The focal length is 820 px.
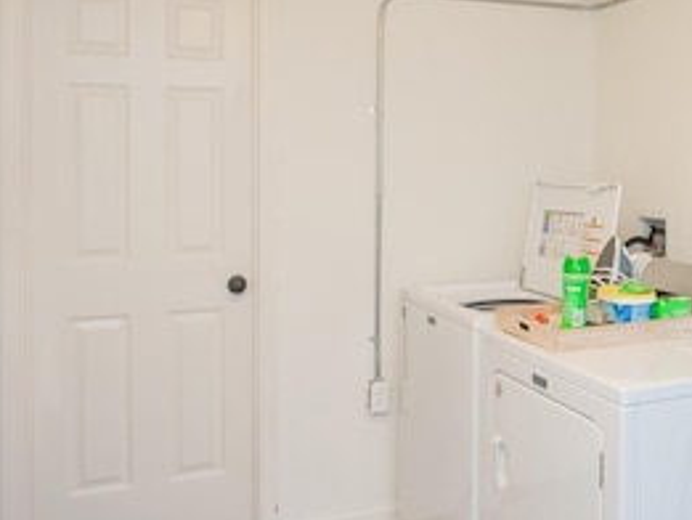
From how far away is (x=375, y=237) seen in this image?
3053 millimetres

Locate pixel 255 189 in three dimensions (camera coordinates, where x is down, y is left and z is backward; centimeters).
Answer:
(-25, 29, -299)

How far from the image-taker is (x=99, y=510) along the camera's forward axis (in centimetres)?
307

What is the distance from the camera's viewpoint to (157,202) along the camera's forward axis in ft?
9.85

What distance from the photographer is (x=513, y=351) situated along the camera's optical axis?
2.11 metres

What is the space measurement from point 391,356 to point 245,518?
75 centimetres

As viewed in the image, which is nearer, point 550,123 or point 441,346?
point 441,346

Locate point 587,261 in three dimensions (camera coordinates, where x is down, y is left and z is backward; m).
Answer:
(0.01, -0.72, -2.37)

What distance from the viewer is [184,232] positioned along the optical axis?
303 centimetres

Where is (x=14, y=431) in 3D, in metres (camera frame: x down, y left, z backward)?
(0.52, 0.99, -2.94)

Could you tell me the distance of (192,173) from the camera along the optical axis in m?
3.00

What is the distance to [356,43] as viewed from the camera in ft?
9.75

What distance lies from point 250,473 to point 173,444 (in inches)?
11.2

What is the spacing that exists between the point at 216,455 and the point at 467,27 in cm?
180

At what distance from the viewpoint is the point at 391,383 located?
123 inches

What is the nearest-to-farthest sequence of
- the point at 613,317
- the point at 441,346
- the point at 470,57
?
the point at 613,317, the point at 441,346, the point at 470,57

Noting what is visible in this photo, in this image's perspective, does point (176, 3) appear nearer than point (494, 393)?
No

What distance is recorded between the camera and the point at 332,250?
303 cm

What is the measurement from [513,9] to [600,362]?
1.73 meters

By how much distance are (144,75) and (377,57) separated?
0.78 metres

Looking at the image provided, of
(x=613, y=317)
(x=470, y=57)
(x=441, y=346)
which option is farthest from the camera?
(x=470, y=57)

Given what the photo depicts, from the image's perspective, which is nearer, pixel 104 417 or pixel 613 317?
pixel 613 317

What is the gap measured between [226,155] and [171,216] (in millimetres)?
276
